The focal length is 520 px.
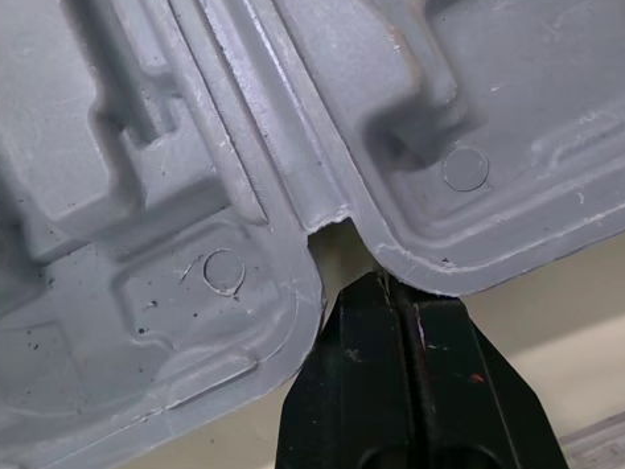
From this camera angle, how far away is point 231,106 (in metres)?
0.088

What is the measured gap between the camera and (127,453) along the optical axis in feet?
0.297

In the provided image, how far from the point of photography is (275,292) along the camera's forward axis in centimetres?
9.4

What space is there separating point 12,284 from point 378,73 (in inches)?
3.33

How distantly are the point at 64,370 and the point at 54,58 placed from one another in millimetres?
62

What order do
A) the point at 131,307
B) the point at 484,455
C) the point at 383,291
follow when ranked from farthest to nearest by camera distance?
the point at 131,307 > the point at 383,291 > the point at 484,455

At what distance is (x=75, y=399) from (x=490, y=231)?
0.287 ft

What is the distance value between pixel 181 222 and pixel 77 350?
0.036 metres

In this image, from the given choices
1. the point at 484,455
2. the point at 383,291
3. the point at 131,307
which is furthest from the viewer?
the point at 131,307

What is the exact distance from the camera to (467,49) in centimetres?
9.6

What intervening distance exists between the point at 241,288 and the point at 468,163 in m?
0.049

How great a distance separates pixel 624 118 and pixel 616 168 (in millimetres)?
16

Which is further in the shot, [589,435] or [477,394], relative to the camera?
[589,435]

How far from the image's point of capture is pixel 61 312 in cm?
11.2

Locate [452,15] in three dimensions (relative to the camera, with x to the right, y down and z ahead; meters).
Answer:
(0.026, -0.041, 0.096)

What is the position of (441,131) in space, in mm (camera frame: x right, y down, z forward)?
(24, -19, 94)

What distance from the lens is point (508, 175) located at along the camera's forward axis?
0.304 ft

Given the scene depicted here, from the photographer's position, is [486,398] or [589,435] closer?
[486,398]

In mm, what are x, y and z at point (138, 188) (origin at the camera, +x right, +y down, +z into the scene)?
(-32, -9, 98)

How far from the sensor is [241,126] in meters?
0.087

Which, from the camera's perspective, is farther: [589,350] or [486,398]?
[589,350]

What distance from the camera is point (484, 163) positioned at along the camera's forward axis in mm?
94

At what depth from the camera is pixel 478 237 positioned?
0.083m
